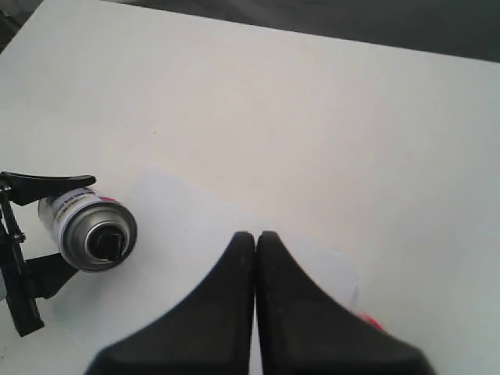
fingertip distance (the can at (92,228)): 240 millimeters.
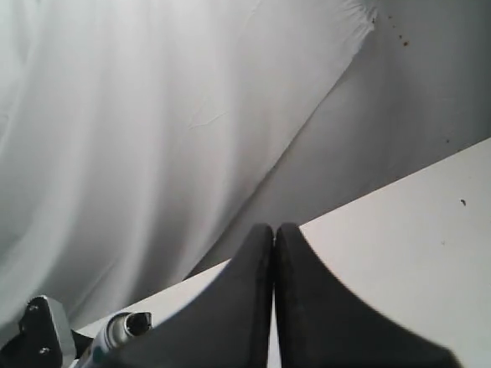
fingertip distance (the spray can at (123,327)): 386 millimeters.
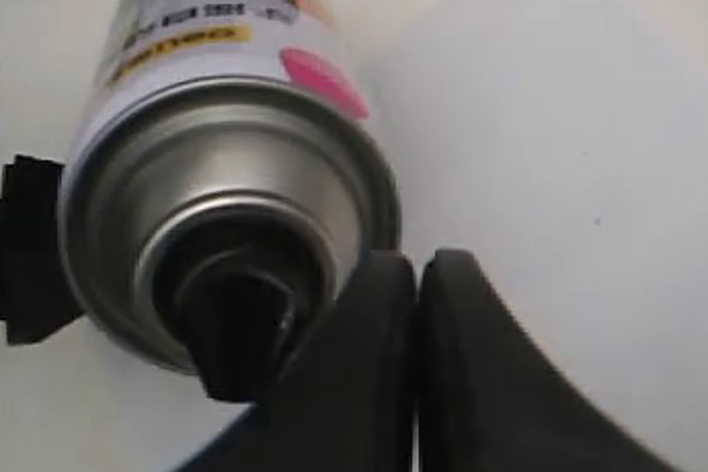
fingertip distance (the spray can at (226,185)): 79 millimeters.
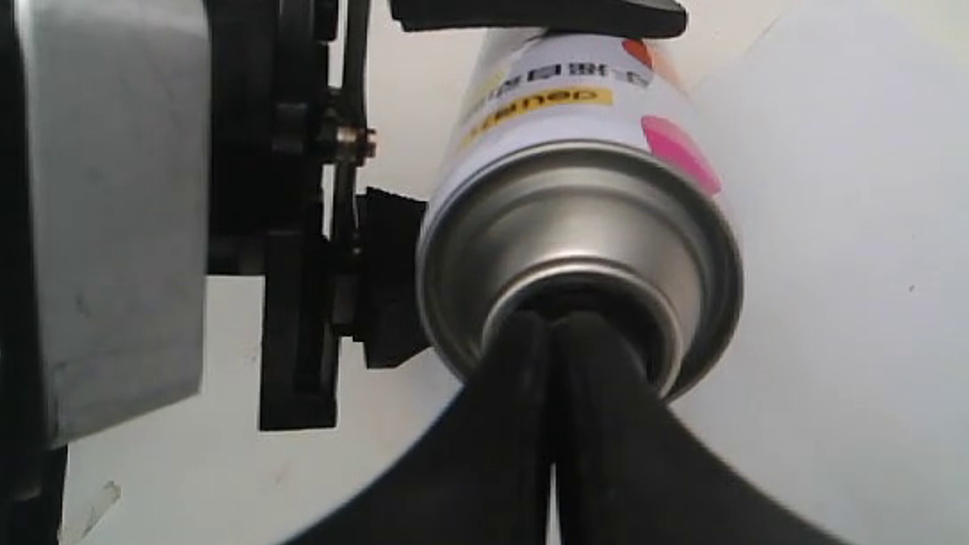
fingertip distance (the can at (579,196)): 37 millimeters.
